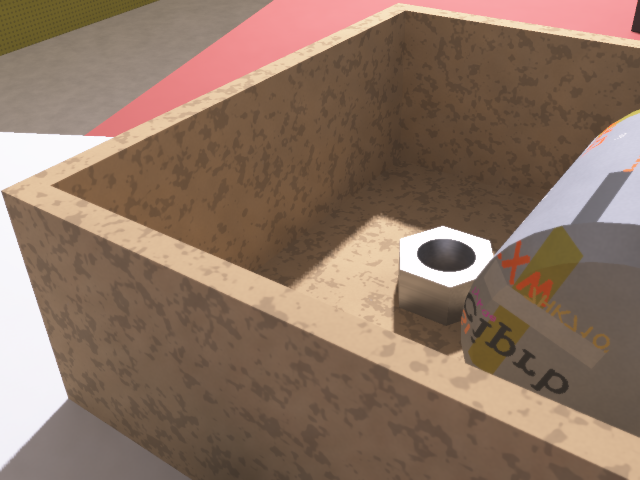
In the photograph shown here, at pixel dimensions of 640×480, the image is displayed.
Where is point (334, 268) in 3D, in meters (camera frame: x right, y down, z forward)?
(0.006, 0.011, 0.267)

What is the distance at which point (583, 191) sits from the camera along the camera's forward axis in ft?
0.53

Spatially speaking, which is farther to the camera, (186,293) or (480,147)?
(480,147)

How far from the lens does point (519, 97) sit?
0.947ft

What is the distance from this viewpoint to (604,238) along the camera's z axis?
0.14 m

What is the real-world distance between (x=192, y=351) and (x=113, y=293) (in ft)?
0.09

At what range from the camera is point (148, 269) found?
152 mm

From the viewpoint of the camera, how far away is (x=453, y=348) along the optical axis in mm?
228

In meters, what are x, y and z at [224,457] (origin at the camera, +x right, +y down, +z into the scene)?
(-0.024, 0.054, 0.174)

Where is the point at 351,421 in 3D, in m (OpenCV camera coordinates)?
(0.006, 0.035, 0.134)

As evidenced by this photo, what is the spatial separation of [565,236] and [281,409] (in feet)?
0.23

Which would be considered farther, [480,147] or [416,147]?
[416,147]

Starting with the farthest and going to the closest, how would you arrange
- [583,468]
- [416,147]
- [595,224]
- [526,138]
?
[416,147] > [526,138] > [595,224] > [583,468]

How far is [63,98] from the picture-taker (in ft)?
9.45

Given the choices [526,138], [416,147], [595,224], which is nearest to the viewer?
[595,224]

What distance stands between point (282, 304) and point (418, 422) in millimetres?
34

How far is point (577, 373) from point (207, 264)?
0.282 feet

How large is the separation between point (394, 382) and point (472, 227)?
17.7cm

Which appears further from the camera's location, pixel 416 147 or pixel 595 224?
pixel 416 147

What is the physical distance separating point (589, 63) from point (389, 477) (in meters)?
0.19

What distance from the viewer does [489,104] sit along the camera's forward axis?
0.30m

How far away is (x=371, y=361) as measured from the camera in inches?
4.80

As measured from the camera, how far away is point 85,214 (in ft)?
0.55
